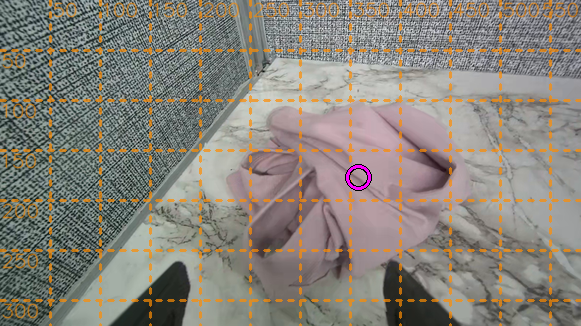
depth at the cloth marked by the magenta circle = 19.3 cm
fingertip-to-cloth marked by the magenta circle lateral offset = right by 6.2 cm
